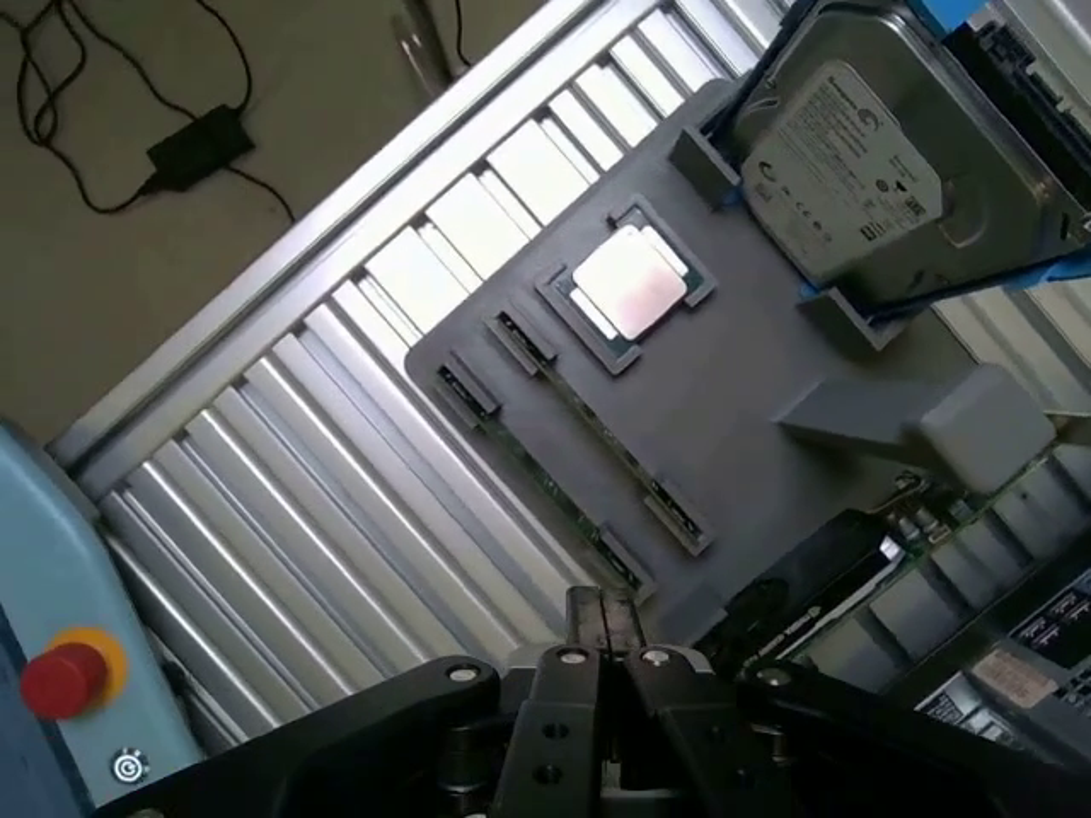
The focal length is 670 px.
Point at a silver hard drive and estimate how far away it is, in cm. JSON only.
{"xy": [851, 162], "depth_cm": 22.6}
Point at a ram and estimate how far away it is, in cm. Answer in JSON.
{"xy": [541, 472], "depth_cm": 32.2}
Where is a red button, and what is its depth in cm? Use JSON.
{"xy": [60, 677], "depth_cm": 27.1}
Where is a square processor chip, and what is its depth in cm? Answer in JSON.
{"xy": [636, 283], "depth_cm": 30.6}
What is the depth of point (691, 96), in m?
0.320
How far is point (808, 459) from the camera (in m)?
0.321
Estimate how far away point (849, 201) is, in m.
0.243
